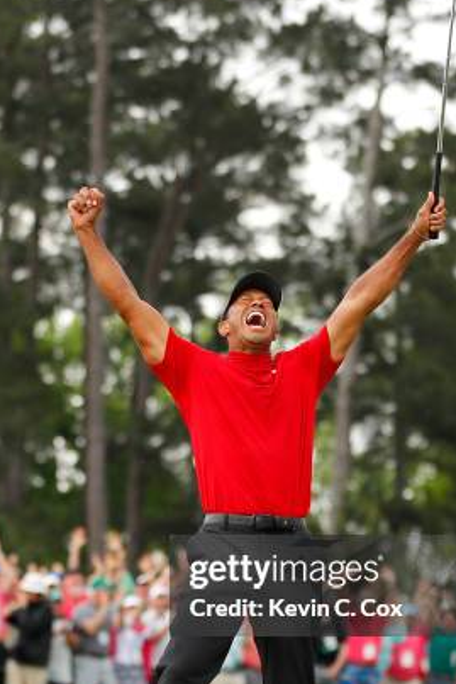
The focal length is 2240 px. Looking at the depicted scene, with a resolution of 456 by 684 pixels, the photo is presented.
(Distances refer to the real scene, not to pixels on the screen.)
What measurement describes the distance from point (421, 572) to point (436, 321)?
36.5 meters

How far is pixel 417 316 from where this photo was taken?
5310 centimetres

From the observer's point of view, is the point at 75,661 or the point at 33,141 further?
the point at 33,141

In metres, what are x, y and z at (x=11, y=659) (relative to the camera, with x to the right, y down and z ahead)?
(-2.24, 3.28, 23.12)

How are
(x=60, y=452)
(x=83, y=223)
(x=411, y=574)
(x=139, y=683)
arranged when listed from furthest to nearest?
(x=60, y=452)
(x=139, y=683)
(x=411, y=574)
(x=83, y=223)

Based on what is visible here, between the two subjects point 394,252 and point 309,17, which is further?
point 309,17

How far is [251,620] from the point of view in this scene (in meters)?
8.21

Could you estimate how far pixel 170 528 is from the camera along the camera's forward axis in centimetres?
5365

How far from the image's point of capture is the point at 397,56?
4746 cm

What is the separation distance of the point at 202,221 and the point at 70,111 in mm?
4055

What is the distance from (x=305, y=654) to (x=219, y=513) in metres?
0.62

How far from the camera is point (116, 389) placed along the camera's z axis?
7115 cm

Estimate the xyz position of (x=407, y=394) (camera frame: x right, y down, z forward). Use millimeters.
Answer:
(4374, 1278, 54542)

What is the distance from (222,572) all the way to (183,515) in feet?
160

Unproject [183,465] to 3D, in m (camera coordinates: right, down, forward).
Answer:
(-1.11, 3.12, 56.57)

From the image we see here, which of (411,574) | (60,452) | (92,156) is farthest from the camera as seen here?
(60,452)

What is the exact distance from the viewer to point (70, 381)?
75.5 meters

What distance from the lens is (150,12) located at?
48.0m

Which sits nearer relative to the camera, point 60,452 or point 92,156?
point 92,156

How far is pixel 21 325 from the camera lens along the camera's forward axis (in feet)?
174

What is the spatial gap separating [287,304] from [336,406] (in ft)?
9.12

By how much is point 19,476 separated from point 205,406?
47072 mm

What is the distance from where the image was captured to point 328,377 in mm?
8544
